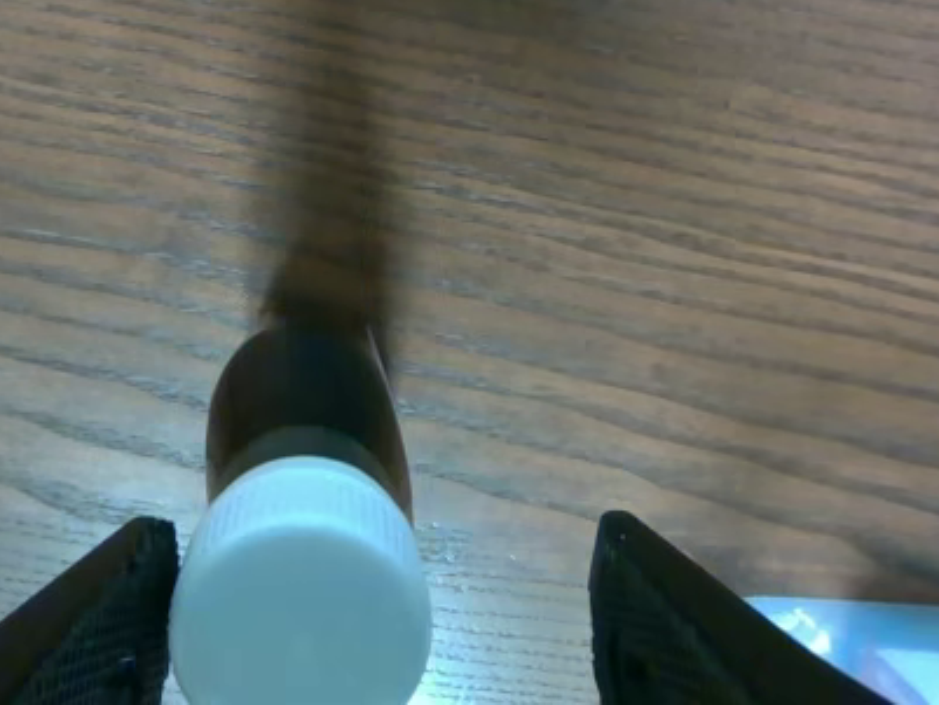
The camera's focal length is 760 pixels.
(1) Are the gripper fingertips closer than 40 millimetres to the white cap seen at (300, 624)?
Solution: Yes.
